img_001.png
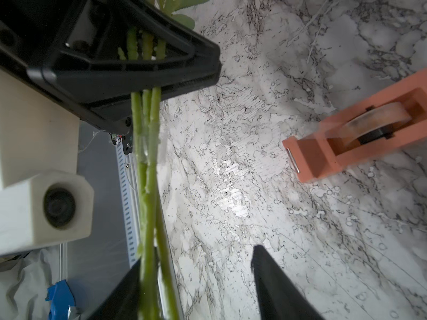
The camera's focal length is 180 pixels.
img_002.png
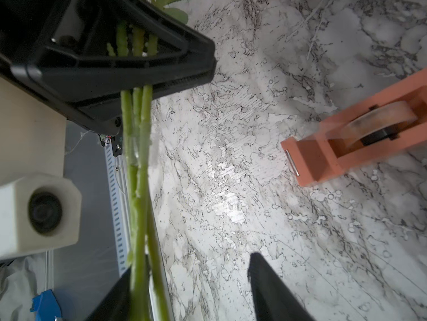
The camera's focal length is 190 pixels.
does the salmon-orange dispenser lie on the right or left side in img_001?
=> right
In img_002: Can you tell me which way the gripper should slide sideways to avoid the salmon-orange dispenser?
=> left
